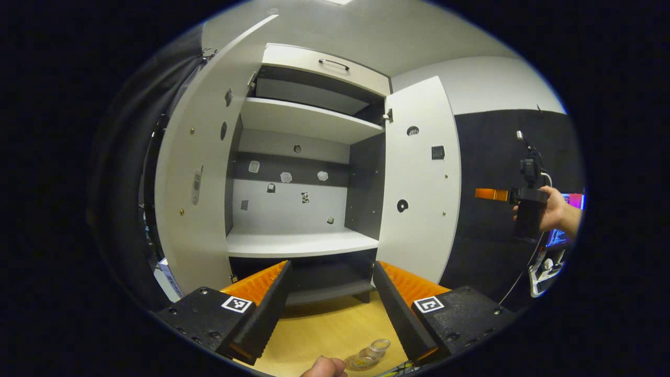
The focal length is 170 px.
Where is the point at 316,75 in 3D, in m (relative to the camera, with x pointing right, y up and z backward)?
(-0.054, 0.421, -0.415)

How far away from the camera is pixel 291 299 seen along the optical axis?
1.335 ft

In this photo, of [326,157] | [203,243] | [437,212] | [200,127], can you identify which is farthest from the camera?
[326,157]

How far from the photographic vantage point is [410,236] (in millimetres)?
400

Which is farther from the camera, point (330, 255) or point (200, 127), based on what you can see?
point (330, 255)

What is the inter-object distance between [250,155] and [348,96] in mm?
466

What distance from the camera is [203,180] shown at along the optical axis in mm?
178

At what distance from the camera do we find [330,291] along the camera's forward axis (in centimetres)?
47.5

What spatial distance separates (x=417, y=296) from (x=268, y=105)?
52.9 centimetres

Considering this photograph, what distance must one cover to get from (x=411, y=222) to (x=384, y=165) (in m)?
0.231

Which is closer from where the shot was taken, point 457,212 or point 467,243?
point 457,212

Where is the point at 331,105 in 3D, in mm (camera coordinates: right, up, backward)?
(-10, 432, -659)

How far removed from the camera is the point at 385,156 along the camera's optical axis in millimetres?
531

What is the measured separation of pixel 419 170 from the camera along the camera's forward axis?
0.394 meters

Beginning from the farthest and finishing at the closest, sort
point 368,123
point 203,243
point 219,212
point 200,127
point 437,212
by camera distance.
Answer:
point 368,123 → point 437,212 → point 219,212 → point 203,243 → point 200,127

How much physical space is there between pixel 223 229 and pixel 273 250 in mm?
151

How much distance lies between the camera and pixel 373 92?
1.636 feet

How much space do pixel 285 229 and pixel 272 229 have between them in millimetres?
52

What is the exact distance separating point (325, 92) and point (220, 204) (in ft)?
1.857

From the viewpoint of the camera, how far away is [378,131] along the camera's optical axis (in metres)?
0.552

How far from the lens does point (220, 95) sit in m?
0.153

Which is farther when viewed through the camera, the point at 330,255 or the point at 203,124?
the point at 330,255

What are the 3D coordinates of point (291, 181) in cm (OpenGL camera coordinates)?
(-17.1, 4.0, -65.4)
